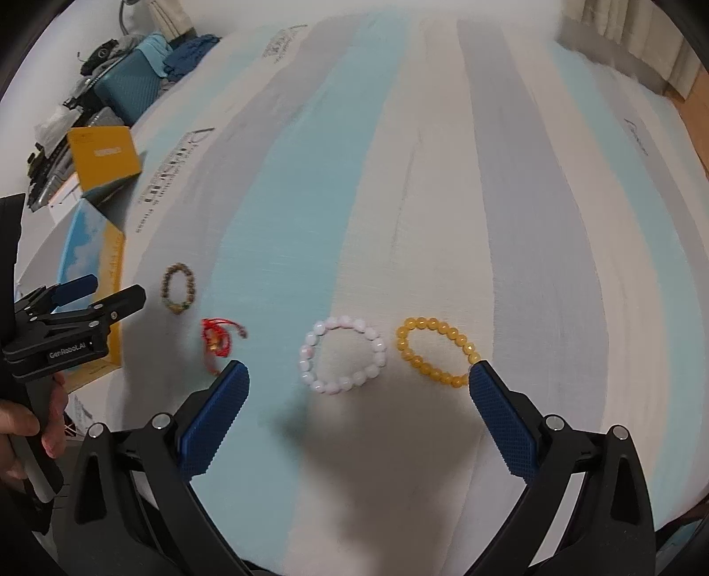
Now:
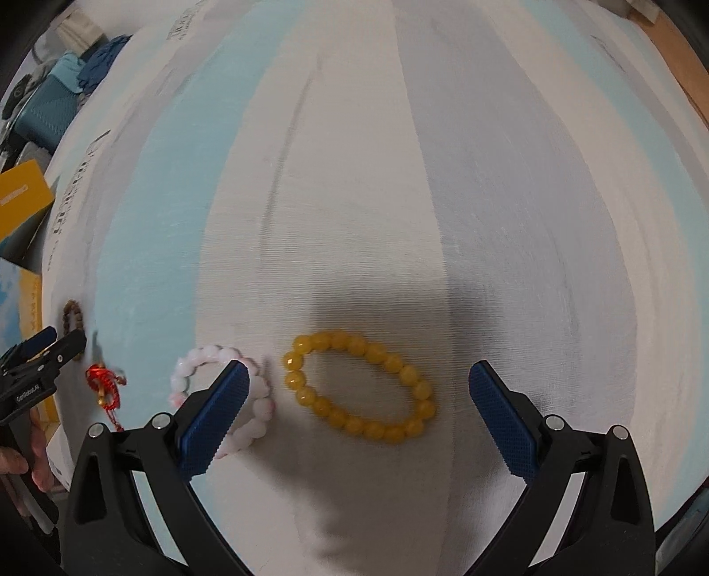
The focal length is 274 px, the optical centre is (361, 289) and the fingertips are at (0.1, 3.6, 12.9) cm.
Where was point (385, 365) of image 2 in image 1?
[456, 341]
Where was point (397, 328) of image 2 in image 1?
[464, 322]
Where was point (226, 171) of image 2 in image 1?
[358, 202]
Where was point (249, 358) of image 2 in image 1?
[373, 327]
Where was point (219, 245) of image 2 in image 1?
[355, 254]
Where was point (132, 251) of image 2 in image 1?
[266, 239]
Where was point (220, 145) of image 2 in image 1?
[348, 180]
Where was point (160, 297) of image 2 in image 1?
[300, 278]
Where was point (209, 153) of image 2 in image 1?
[340, 184]
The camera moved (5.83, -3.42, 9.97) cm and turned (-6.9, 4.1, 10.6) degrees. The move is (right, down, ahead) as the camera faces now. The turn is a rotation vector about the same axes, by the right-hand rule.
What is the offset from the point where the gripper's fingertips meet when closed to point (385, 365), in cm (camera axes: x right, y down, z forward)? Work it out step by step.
Same point in image 1: (456, 341)
Lens distortion: small
Corrected for the turn = (456, 341) rotated by (6.9, -4.1, -10.6) degrees = (438, 291)
Shift in y = 291 − 365 = -74 px
Pixels from centre = 291 − 289 = 2 px
Depth = (focal length × move down − pixels from centre × move ahead) / shift = (274 × (-3.42) − 2 × 9.97) / (-74) = (-937.08 − 19.94) / (-74) = -957.02 / (-74) = 12.9 cm
Right of the camera = (x − centre x) × depth / focal length = (385 − 361) × 12.9 / 274 = 1.1 cm
Down from the camera = (y − centre y) × depth / focal length = (365 − 289) × 12.9 / 274 = 3.6 cm
From the fingertips = (right, down, depth) − fingertips = (1.1, 3.6, 12.9) − (0.1, 3.6, 12.9) = (1.0, 0.0, 0.0) cm
Between the fingers? yes
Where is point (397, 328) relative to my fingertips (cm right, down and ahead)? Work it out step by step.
Same point in image 1: (464, 322)
Lens distortion: small
Corrected for the turn = (464, 322) rotated by (6.9, -4.1, -10.6) degrees = (443, 271)
Shift in y = 271 − 328 = -57 px
Pixels from centre = 271 − 289 = -18 px
Depth = (focal length × move down − pixels from centre × move ahead) / shift = (274 × (-3.42) − (-18) × 9.97) / (-57) = (-937.08 − (-179.46)) / (-57) = -757.62 / (-57) = 13.3 cm
Right of the camera = (x − centre x) × depth / focal length = (397 − 361) × 13.3 / 274 = 1.7 cm
Down from the camera = (y − centre y) × depth / focal length = (328 − 289) × 13.3 / 274 = 1.9 cm
From the fingertips = (right, down, depth) − fingertips = (1.7, 1.9, 13.3) − (0.1, 3.6, 12.9) = (1.6, -1.7, 0.4) cm
Between the fingers? maybe
